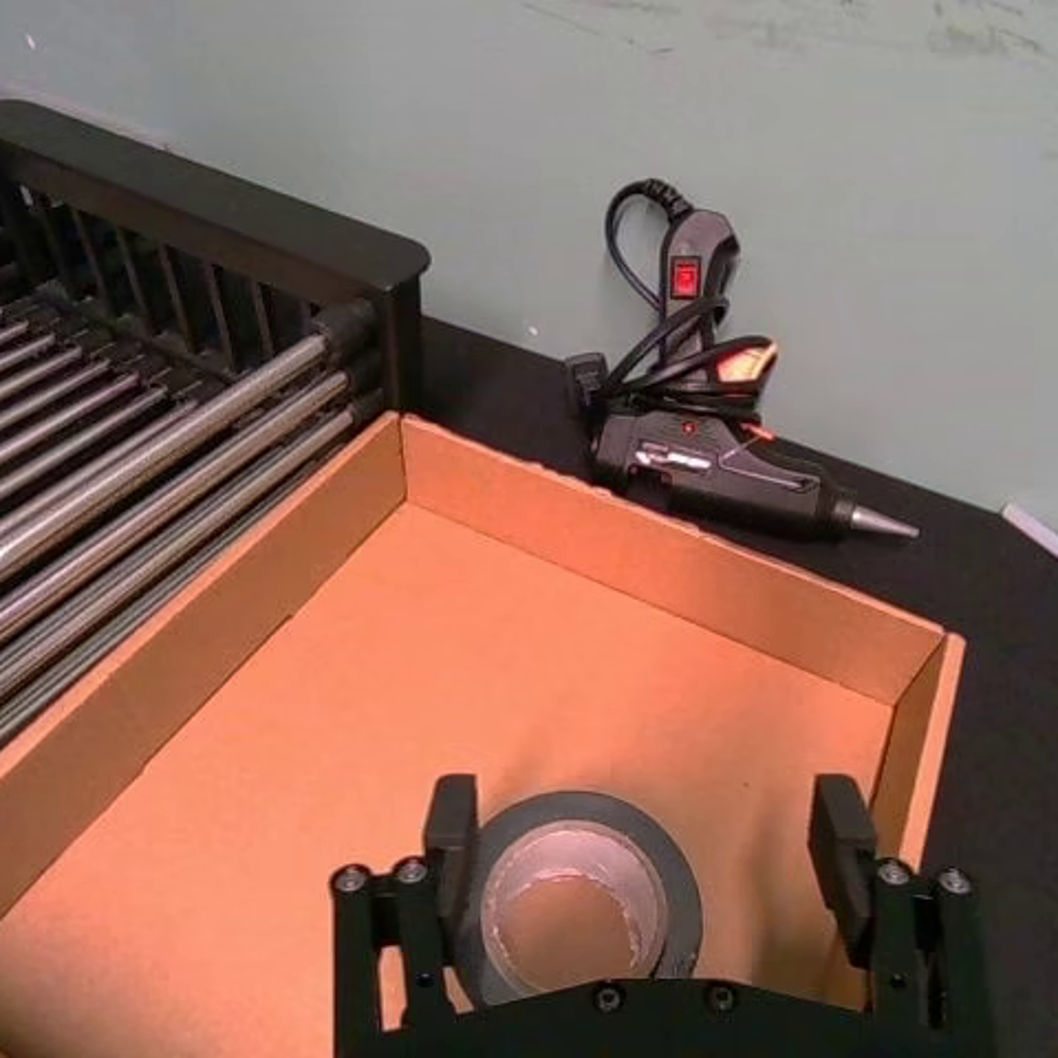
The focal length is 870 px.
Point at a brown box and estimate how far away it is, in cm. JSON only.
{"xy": [450, 607], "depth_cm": 29.2}
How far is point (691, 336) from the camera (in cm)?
31.8
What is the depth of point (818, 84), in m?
0.282
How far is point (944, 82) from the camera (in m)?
0.266
